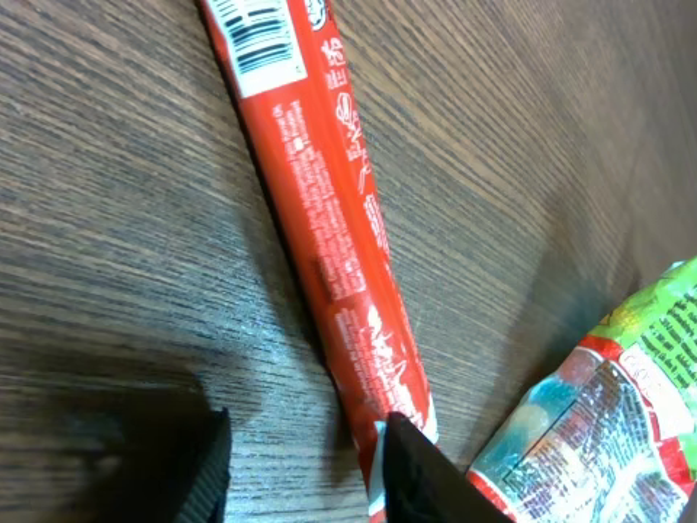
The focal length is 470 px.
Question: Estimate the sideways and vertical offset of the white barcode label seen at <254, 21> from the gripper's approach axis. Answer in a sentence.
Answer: It's 0.008 metres left and 0.075 metres up.

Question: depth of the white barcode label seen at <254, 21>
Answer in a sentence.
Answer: It's roughly 0.081 metres from the lens.

